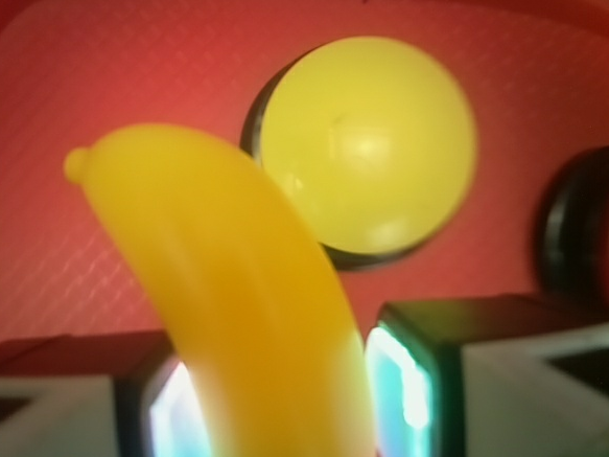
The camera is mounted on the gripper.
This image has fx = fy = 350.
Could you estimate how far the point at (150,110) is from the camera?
Roughly 5.5 inches from the viewpoint.

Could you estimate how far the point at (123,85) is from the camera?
Roughly 5.4 inches from the viewpoint.

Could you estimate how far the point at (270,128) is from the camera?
Roughly 4.1 inches from the viewpoint.

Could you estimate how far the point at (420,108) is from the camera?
Roughly 4.3 inches from the viewpoint.

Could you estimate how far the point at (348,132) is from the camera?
Roughly 4.1 inches from the viewpoint.

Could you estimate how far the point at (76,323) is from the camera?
Roughly 5.5 inches from the viewpoint.

